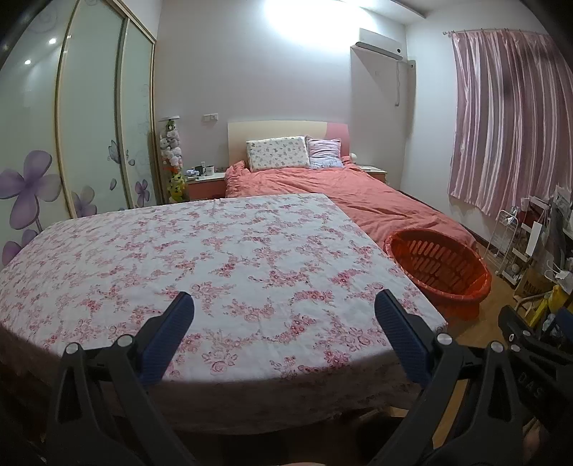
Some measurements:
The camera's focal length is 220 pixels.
camera range to the desk at (x=222, y=258):
0.38 m
the floral tablecloth at (x=251, y=229) depth value:
0.48 m
front-most of the spot at (x=417, y=89), the spot at (x=381, y=336):
The spot at (x=381, y=336)
the spot at (x=173, y=109) distance from viewpoint:
1.94 m
nearer item, the spot at (x=298, y=178) vs the spot at (x=408, y=185):
The spot at (x=298, y=178)
